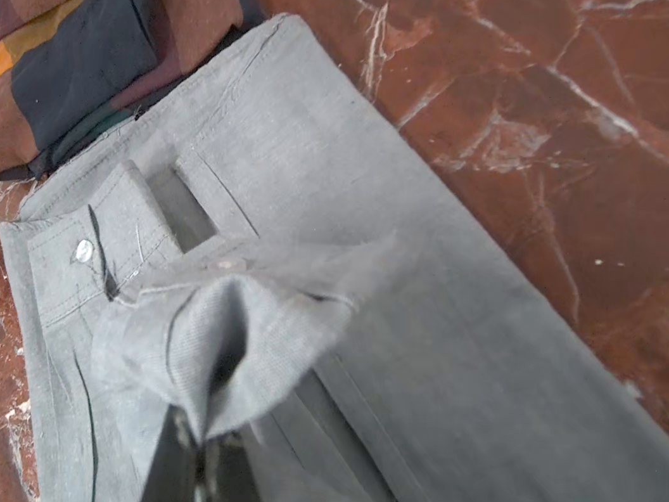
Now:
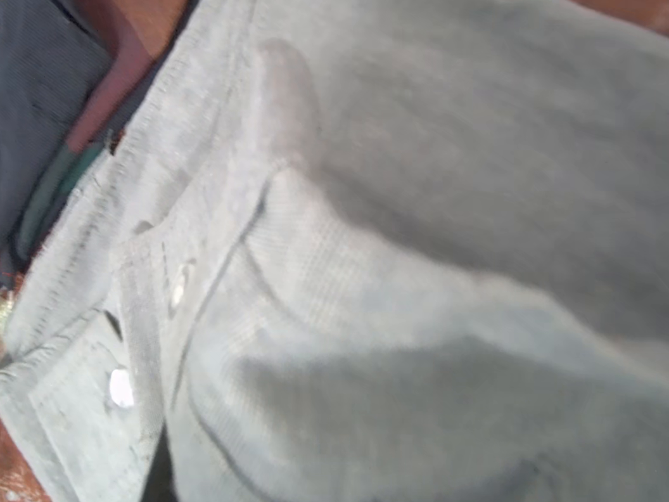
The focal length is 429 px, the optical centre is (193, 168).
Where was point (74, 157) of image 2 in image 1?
[112, 112]
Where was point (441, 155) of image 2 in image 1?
[311, 188]
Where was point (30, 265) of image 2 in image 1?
[57, 169]
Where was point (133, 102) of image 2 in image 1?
[160, 94]
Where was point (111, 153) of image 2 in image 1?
[135, 119]
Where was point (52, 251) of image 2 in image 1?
[74, 165]
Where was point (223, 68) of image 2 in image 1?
[219, 95]
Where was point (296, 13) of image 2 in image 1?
[269, 81]
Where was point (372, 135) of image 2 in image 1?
[281, 163]
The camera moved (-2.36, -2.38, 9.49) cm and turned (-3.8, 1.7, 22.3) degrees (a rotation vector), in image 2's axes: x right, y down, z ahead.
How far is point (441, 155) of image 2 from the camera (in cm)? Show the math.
Same point in image 1: (311, 188)
Lens distortion: small
With the camera's turn undone = (311, 188) rotated by (3.8, -1.7, -22.3) degrees = (291, 117)
Parallax in x = 291 - 441 = -150 px
Pixels from centre = 291 - 193 = 98 px
Depth = (focal length * move right - pixels from centre * move ahead) / parallax = (429 * (-2.36) - 98 * 9.49) / (-150) = (-1012.44 - 930.02) / (-150) = -1942.46 / (-150) = 12.9 cm
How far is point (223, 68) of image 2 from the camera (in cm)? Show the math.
Same point in image 1: (219, 95)
Lens distortion: small
With the camera's turn undone = (219, 95) rotated by (3.8, -1.7, -22.3) degrees = (171, 64)
Parallax in x = 171 - 223 = -52 px
Pixels from centre = 171 - 193 = -22 px
Depth = (focal length * move right - pixels from centre * move ahead) / parallax = (429 * (-2.36) - (-22) * 9.49) / (-52) = (-1012.44 - (-208.78)) / (-52) = -803.66 / (-52) = 15.5 cm
